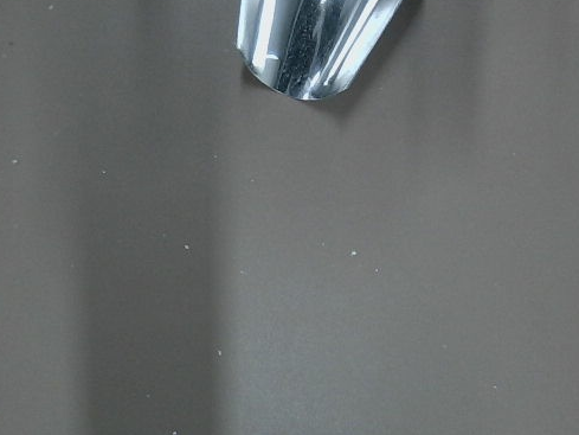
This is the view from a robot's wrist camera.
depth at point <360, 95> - 329 millimeters
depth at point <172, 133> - 334 millimeters
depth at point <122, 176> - 337 millimeters
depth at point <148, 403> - 350 millimeters
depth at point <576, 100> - 325 millimeters
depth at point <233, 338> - 345 millimeters
